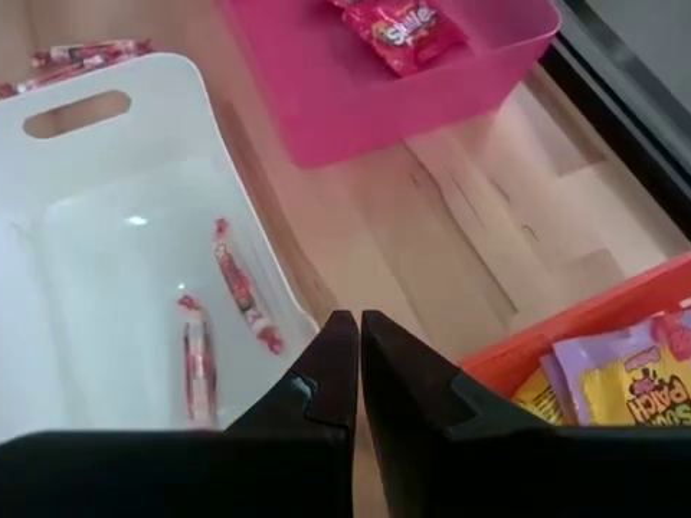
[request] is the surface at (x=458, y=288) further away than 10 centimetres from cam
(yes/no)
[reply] yes
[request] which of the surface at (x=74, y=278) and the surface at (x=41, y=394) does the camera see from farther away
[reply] the surface at (x=74, y=278)
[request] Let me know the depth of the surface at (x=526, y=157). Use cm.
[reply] 33 centimetres
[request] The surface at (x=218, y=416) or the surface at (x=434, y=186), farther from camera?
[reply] the surface at (x=434, y=186)
